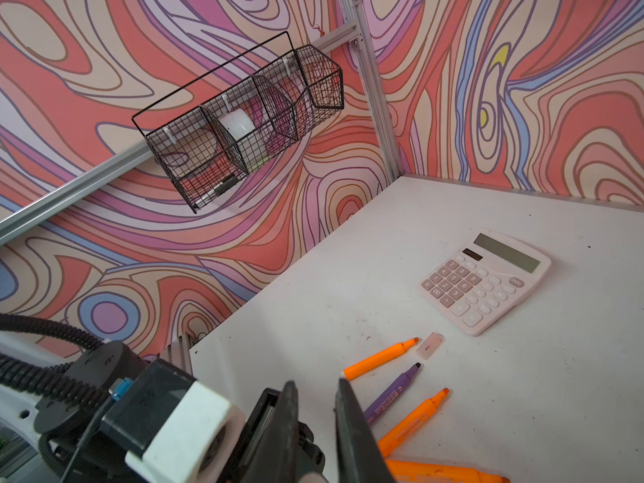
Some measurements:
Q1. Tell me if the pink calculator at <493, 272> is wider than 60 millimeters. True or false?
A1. true

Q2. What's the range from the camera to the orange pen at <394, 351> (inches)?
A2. 15.4 inches

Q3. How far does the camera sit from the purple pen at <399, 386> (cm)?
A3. 35.0 centimeters

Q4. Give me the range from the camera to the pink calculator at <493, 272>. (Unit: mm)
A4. 399 millimeters

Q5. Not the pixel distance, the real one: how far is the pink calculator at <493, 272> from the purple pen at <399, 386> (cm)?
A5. 21.1 centimeters

